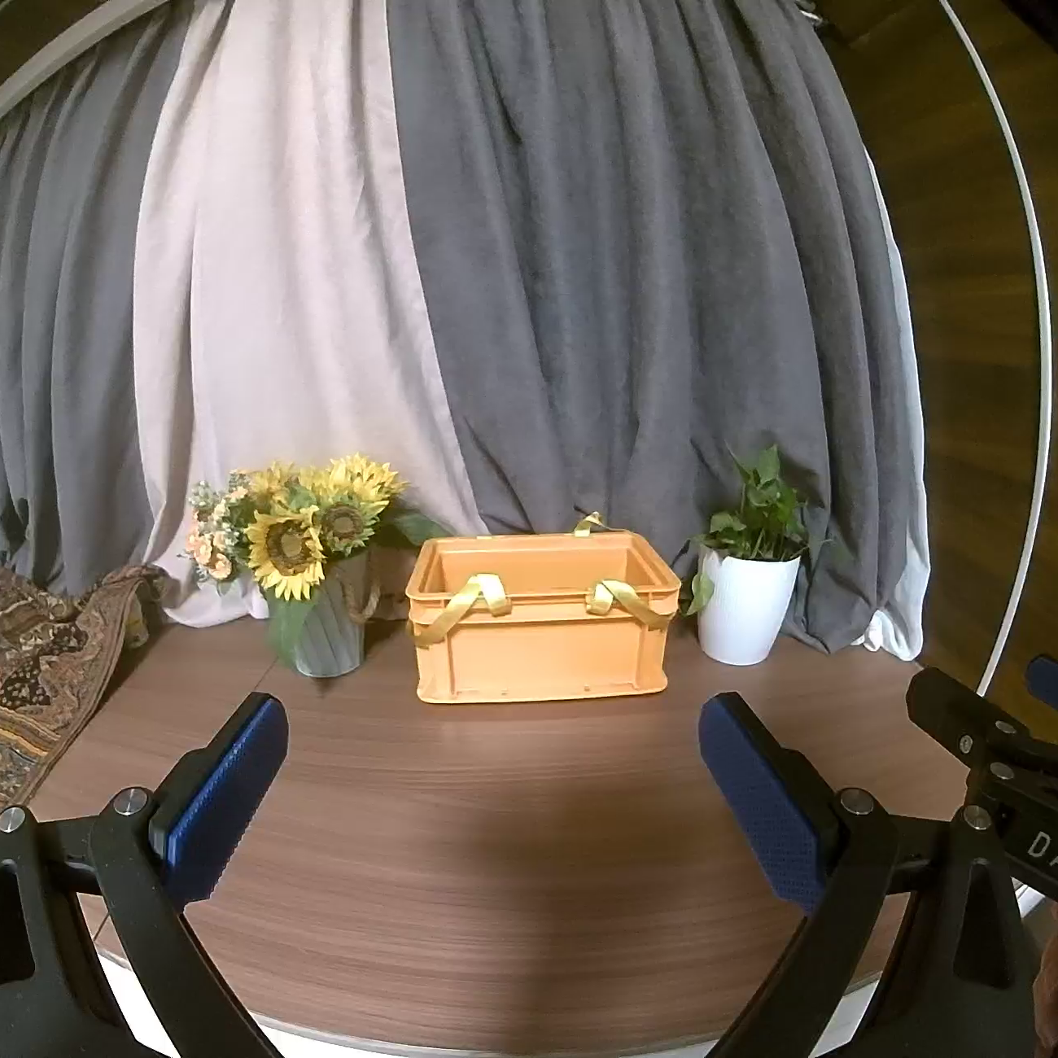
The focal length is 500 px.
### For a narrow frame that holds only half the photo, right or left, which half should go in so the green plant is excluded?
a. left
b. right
a. left

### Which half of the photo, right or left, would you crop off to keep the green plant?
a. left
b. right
a. left

